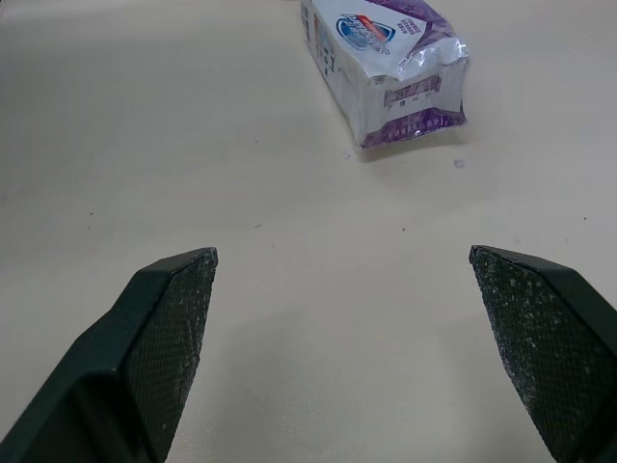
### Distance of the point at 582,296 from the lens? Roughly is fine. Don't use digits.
Seven centimetres

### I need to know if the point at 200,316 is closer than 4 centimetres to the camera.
No

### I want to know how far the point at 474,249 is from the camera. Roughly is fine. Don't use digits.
Ten centimetres

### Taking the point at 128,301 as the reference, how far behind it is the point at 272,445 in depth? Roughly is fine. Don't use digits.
Four centimetres

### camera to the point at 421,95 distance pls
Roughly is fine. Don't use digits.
Seventeen centimetres

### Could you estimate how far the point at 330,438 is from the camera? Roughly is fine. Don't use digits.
Eleven centimetres

